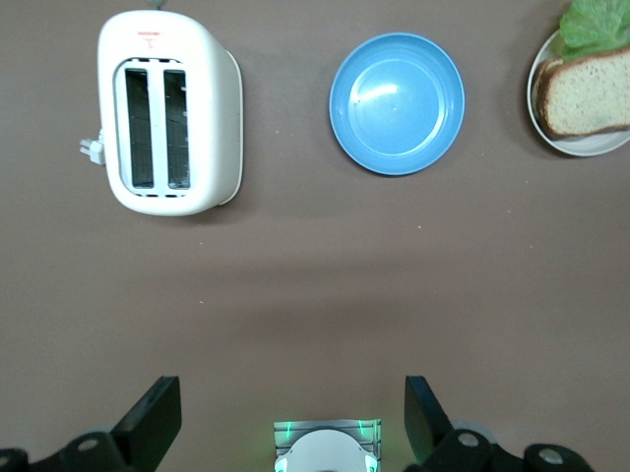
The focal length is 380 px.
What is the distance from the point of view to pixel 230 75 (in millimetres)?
491

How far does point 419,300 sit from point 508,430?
321 millimetres

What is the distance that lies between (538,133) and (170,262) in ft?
2.010

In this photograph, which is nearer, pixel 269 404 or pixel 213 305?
pixel 213 305

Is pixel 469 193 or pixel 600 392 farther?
pixel 600 392

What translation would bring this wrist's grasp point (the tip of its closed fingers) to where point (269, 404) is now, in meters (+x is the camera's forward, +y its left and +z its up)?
(0.522, 0.079, -0.236)

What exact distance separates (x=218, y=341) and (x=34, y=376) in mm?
331

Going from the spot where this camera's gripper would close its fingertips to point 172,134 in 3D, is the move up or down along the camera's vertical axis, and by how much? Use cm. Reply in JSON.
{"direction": "up", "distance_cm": 18.6}

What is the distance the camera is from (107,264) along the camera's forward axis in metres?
0.623

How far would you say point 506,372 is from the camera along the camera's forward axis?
0.683 meters

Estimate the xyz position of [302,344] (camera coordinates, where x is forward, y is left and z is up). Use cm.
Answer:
(66.2, 2.7, -18.2)

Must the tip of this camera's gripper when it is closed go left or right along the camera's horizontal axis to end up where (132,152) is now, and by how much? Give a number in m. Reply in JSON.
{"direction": "left", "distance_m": 0.208}

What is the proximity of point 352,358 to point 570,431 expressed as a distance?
44.3cm

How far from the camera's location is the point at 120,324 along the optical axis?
2.121 feet

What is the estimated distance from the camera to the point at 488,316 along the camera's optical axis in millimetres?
658

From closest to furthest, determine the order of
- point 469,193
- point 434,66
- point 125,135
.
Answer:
1. point 125,135
2. point 434,66
3. point 469,193

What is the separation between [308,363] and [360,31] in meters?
0.541

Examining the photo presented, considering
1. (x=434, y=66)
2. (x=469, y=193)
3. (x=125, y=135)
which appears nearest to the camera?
(x=125, y=135)

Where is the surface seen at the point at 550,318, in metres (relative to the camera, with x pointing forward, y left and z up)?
(0.661, -0.406, -0.137)

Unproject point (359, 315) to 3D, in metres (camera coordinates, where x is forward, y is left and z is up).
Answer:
(0.652, -0.070, -0.129)

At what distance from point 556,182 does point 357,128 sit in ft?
1.101

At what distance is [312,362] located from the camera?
2.198 ft

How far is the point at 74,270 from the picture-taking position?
2.048 ft

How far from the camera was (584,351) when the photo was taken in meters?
0.677

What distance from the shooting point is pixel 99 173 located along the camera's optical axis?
591mm

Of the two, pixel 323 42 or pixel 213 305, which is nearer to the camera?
pixel 323 42

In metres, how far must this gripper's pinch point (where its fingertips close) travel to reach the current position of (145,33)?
0.407
